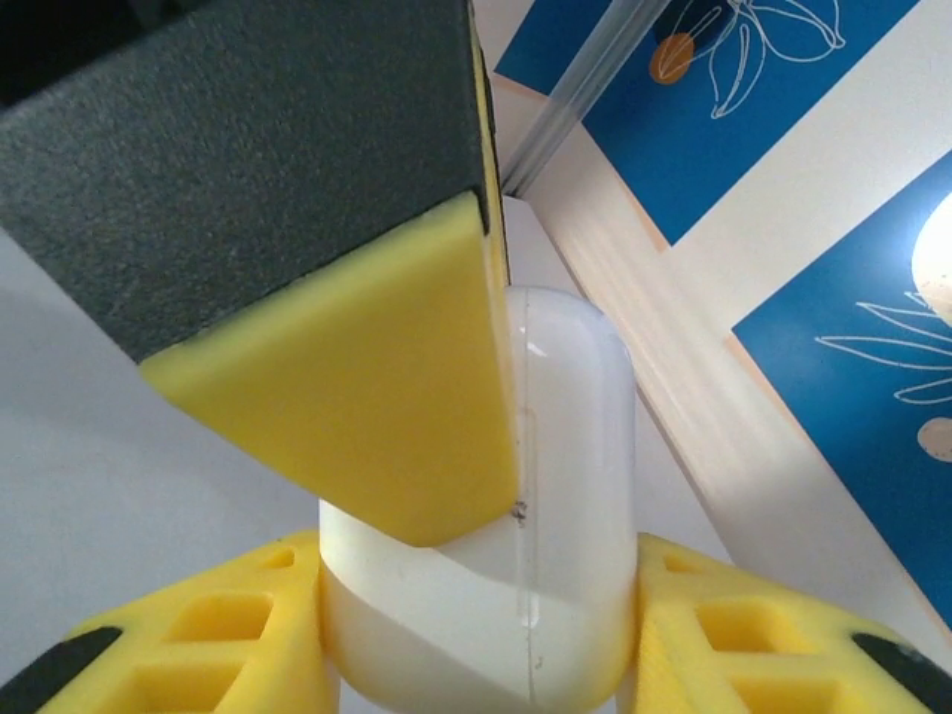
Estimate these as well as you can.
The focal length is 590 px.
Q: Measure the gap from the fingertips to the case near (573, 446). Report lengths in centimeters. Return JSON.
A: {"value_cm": 3.3}
